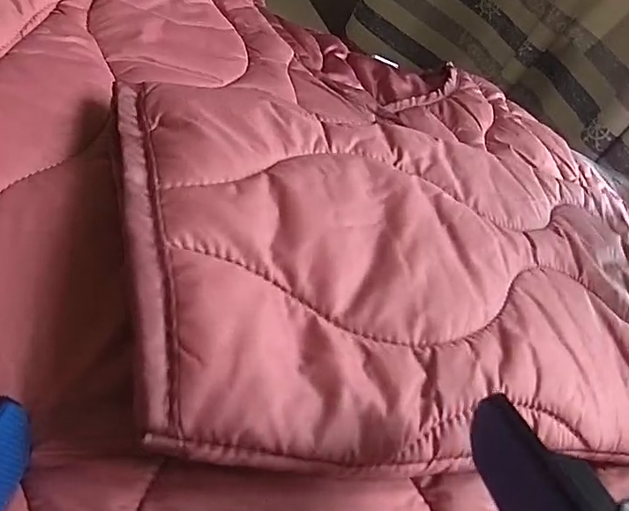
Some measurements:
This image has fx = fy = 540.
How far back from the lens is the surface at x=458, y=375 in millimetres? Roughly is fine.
134 millimetres.

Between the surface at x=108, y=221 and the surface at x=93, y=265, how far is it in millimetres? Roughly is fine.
16 millimetres.

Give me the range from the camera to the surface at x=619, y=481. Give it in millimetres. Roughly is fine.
171 millimetres.

